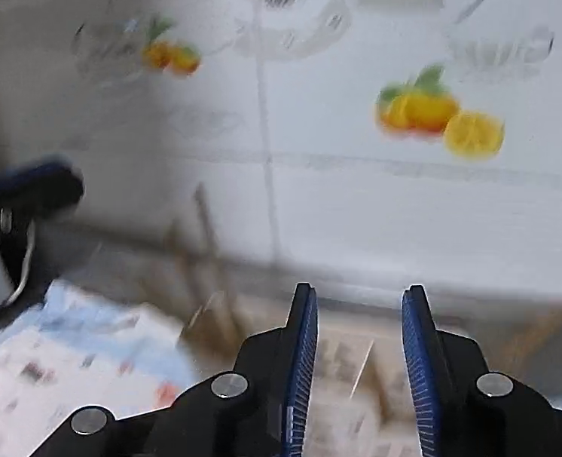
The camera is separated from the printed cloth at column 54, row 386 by 47 centimeters.
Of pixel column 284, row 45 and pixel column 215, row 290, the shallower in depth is pixel column 284, row 45.
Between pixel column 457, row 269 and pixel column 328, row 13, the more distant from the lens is pixel column 457, row 269.
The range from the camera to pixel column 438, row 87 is 31 centimeters.
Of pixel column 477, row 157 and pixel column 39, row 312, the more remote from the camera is pixel column 39, row 312.
